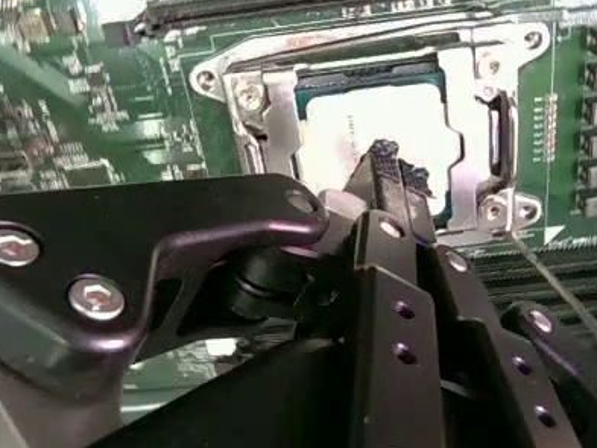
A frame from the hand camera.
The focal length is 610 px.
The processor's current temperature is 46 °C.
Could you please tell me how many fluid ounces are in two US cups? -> There are 16 US fluid ounces in two US cups.
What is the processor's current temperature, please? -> The processor's current temperature is 46 °C.
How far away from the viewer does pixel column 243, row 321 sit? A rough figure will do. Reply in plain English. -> Around 0.11 m.
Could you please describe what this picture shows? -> A black mechanical gripper with silver screws reaches over a green circuit board, near a processor seated in a metal-framed socket.
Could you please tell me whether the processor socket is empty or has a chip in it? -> It has a chip in it
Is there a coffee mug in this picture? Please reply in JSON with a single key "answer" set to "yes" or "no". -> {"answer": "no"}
